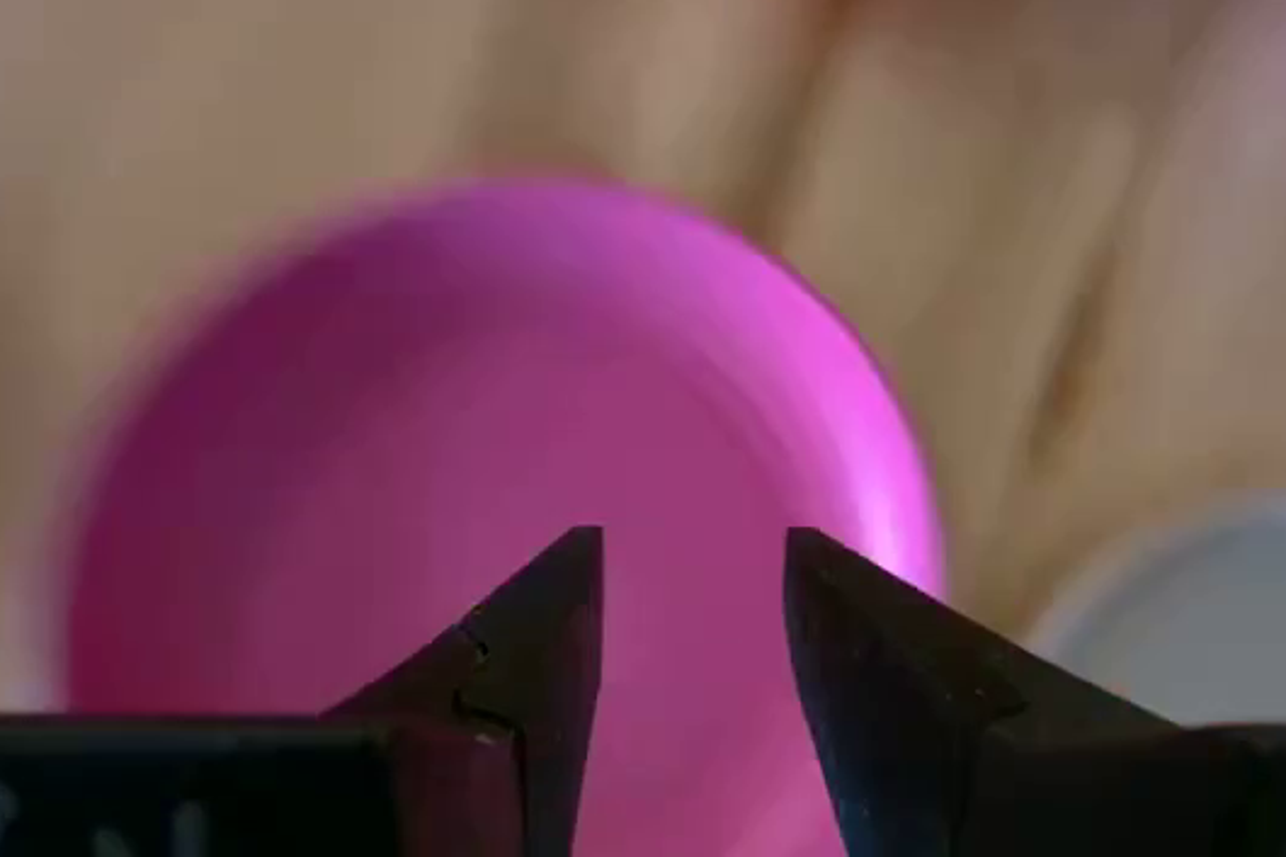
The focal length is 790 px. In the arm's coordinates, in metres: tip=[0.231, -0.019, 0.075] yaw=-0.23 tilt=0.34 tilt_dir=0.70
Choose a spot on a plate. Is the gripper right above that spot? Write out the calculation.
Plate: pixel (479, 469)
Going straight down, the gripper lands at: (599, 477)
Gap right in the picture ~ -0.030 m
Gap up in the picture ~ 0.003 m
Picture right, in the arm's axes = (cos(yaw), sin(yaw)) = (cos(-0.23), sin(-0.23)) = (0.974, -0.228)
Picture up, in the arm's axes = (-sin(yaw), cos(yaw)) = (0.228, 0.974)
Move = gap right * picture right + gap up * picture up = -0.030 * (0.974, -0.228) + 0.003 * (0.228, 0.974) = (-0.029, 0.010) m
New position = tip + move = (0.231, -0.019) + (-0.029, 0.010) = (0.202, -0.009) m
Distance to move = sqrt((-0.029)**2 + 0.010**2) = 0.031 m
Lined up (within 0.02 m)? 0.031 >= 0.02, so no
